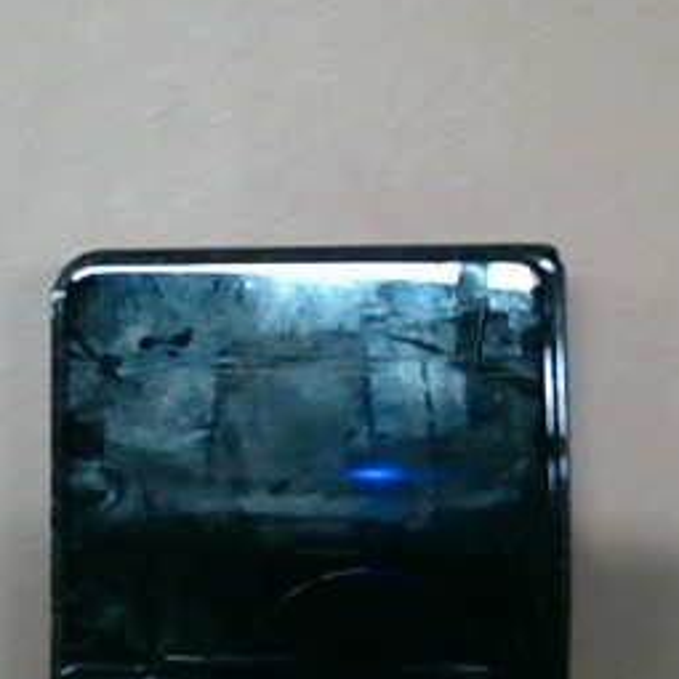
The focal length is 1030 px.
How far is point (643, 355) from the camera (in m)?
0.158
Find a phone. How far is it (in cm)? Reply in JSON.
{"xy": [312, 453], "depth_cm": 15.0}
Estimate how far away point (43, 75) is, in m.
0.156
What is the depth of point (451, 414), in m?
0.150
